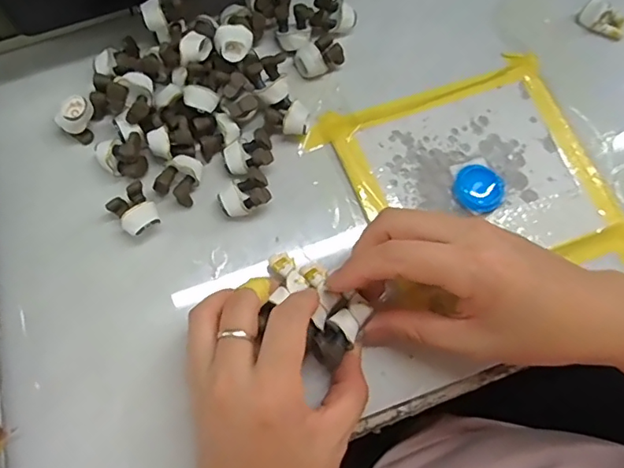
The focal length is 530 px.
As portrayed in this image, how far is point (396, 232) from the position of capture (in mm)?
272

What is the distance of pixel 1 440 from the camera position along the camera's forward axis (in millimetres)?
248

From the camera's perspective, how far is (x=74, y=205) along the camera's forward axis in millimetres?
303

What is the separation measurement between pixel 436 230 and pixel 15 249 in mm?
237

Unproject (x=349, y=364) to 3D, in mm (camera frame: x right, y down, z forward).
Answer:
(18, 67, 283)

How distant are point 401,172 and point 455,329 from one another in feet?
0.357

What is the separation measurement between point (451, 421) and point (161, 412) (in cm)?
24.5

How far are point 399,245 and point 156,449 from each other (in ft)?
0.550

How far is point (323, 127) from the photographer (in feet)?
1.112

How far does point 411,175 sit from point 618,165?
134mm

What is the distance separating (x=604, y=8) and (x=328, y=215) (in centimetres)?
24.1

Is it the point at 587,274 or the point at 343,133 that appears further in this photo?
the point at 343,133

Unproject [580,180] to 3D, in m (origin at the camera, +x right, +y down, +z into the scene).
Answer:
(0.166, -0.035, 0.352)

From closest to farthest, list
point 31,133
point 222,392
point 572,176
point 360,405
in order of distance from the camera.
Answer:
point 222,392, point 360,405, point 31,133, point 572,176

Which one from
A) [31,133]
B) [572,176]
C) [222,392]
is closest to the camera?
[222,392]

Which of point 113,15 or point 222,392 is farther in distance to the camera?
point 113,15

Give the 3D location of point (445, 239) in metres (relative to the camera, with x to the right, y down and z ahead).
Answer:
(0.062, 0.002, 0.262)

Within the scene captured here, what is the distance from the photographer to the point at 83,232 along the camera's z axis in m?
0.301

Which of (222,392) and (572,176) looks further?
(572,176)

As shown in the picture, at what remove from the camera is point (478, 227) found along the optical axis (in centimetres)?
26.1

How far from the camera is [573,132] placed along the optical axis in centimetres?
36.2

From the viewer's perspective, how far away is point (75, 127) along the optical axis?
0.298 meters

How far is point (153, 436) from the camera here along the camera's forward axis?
11.16 inches
